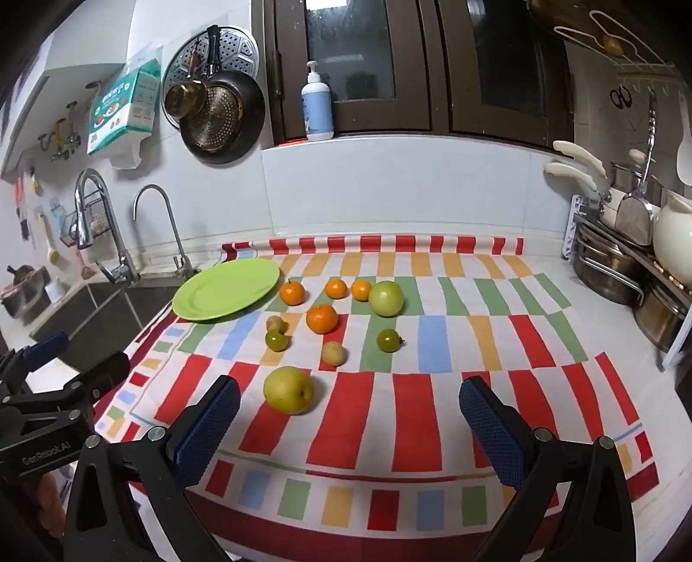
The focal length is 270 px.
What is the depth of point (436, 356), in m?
0.303
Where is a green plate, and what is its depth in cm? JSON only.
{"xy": [227, 287], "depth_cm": 48.5}
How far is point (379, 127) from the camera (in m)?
0.503
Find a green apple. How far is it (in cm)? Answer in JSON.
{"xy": [289, 391], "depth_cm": 23.5}
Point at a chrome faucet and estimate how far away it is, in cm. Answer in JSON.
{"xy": [126, 272], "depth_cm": 58.6}
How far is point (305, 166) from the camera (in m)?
0.509
